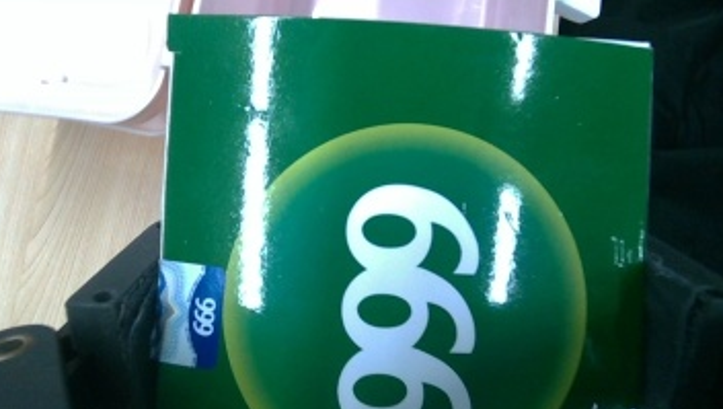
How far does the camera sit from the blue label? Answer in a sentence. I'd say 0.070 metres.
